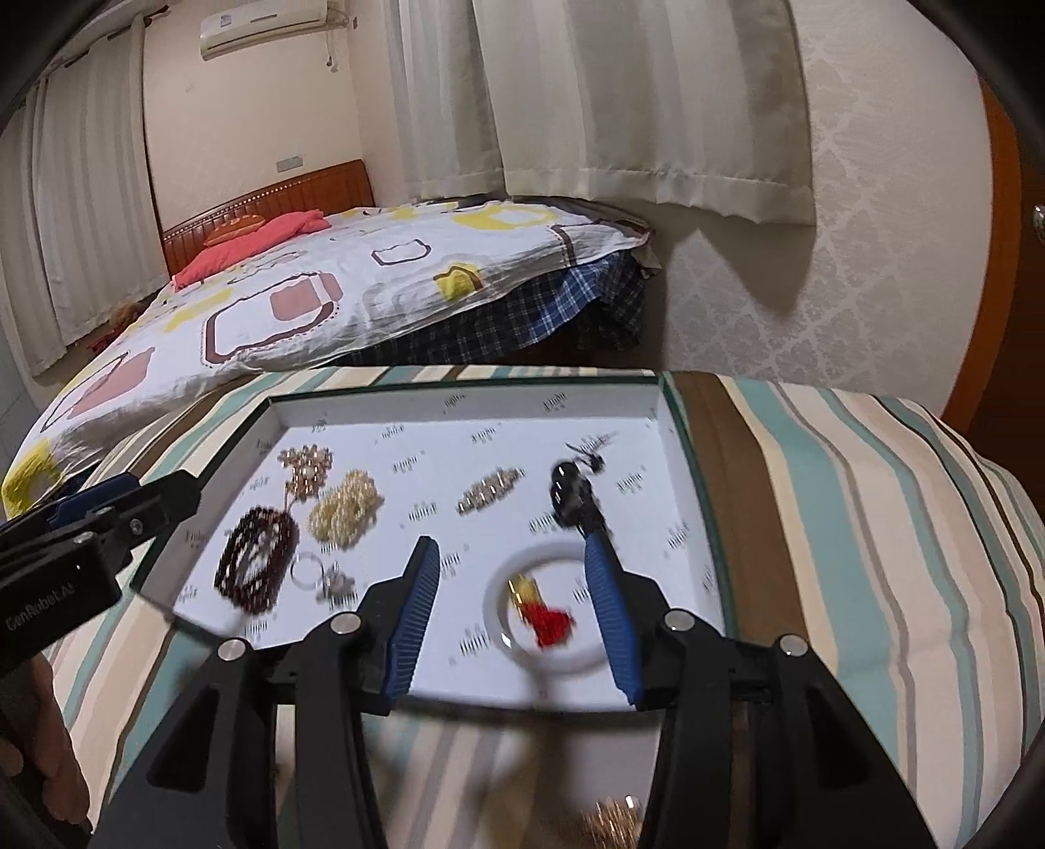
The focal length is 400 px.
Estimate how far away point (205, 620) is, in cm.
17.5
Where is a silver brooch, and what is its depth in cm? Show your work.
Location: (495, 484)
Endpoints: (458, 511), (519, 470)
Size in the image = sqrt((519 - 458)^2 + (511 - 470)^2) = 73 px
Physical size: about 4.6 cm
Distance from the camera = focal length * physical size / size in the image = 400 * 4.6 / 73 = 25.2 cm
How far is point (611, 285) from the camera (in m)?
0.748
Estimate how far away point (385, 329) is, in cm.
59.2
